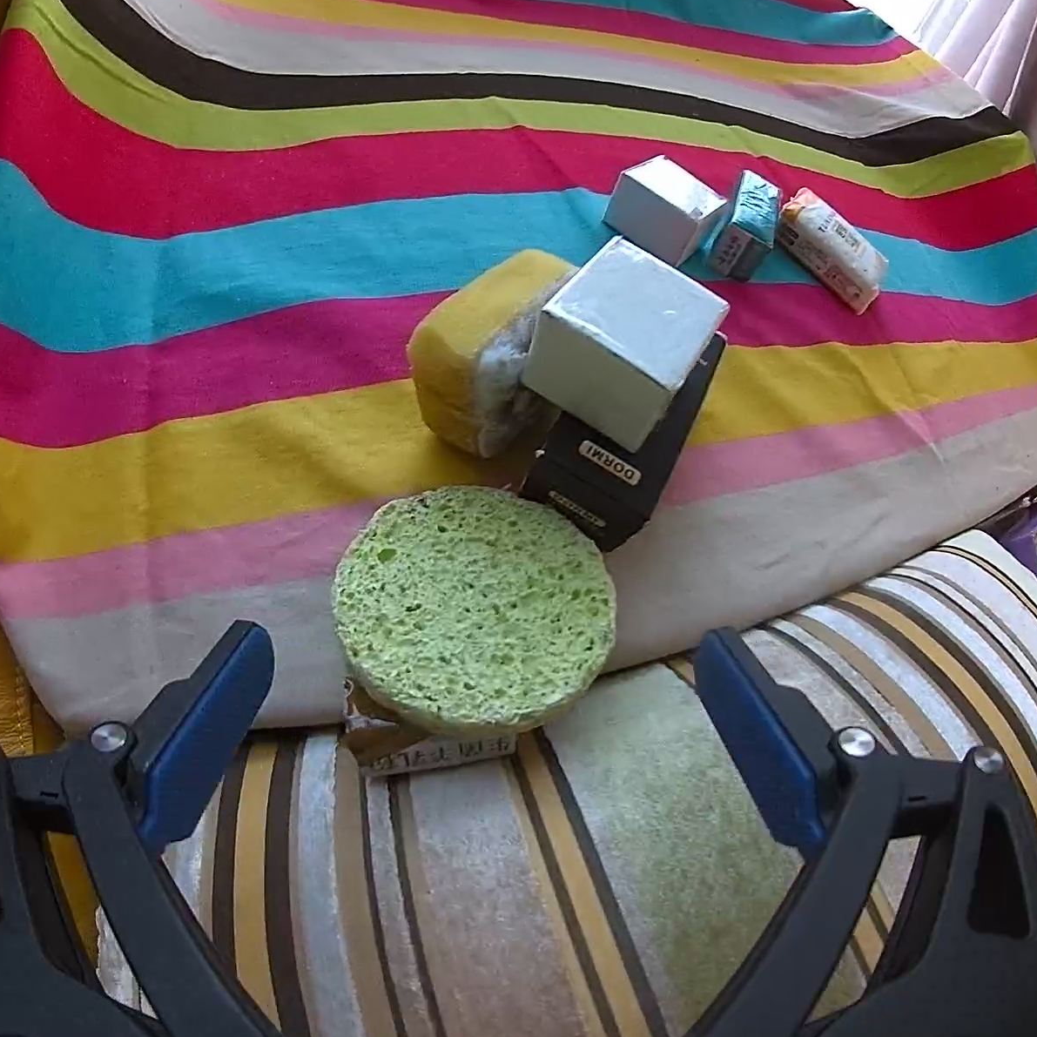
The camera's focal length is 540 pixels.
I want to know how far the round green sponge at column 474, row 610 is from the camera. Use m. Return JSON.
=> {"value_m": 0.143}
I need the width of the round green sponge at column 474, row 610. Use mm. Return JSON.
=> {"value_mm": 77}
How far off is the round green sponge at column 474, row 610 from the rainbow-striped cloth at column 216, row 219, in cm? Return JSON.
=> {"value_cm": 22.0}
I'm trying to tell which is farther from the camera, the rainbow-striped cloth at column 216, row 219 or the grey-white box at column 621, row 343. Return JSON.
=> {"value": "rainbow-striped cloth"}
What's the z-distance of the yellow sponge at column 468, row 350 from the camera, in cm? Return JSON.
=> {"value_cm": 14.7}
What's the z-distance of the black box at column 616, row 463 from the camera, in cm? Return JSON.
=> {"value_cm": 15.4}
